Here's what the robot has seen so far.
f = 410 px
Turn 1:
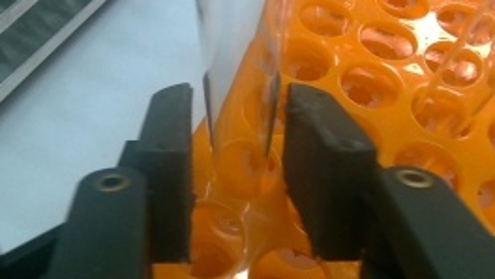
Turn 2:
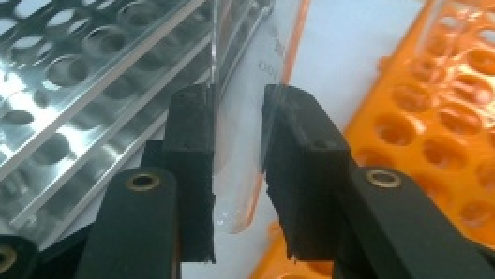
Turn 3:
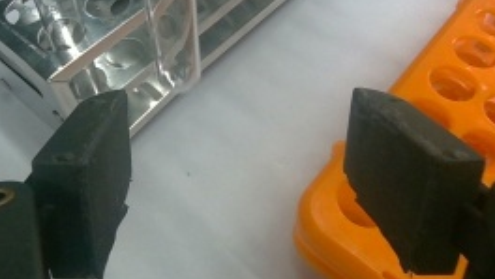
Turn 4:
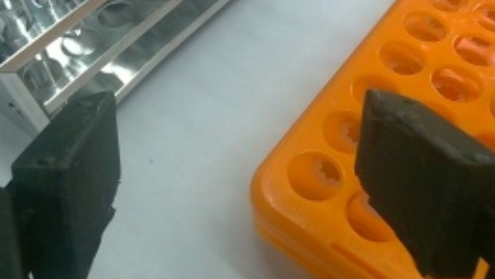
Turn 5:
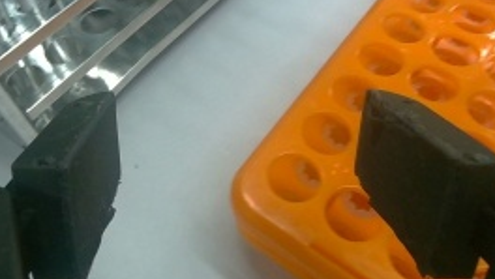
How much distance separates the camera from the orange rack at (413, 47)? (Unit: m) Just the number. 0.176
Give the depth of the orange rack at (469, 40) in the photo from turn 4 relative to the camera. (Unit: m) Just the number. 0.179
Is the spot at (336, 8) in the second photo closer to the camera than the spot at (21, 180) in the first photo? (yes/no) no
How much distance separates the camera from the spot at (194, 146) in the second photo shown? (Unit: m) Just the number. 0.077
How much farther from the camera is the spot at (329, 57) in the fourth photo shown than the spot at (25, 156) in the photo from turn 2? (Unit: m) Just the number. 0.092
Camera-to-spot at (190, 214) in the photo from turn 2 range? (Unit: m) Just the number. 0.079
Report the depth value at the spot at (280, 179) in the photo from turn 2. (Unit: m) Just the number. 0.092
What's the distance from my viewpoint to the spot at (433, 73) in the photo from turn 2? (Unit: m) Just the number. 0.208
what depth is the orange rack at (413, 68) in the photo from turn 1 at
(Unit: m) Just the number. 0.136
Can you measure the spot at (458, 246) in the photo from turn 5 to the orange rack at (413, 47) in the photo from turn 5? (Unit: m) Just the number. 0.119
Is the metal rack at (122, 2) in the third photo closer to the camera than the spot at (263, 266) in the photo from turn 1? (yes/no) no
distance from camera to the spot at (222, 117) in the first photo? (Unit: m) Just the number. 0.084
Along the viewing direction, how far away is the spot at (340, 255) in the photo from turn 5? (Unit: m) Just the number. 0.130
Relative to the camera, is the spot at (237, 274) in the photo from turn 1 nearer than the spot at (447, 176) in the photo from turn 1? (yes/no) yes
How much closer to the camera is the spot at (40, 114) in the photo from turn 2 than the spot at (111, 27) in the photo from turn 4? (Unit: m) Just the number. 0.036
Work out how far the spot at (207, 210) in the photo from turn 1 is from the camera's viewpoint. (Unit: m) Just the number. 0.104
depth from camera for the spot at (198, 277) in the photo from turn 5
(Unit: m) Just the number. 0.172
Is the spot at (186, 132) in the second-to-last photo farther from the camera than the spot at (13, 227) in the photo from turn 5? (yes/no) yes
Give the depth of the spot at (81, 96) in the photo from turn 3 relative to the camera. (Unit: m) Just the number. 0.163
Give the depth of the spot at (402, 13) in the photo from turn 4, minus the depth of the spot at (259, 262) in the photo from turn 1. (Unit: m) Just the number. 0.086
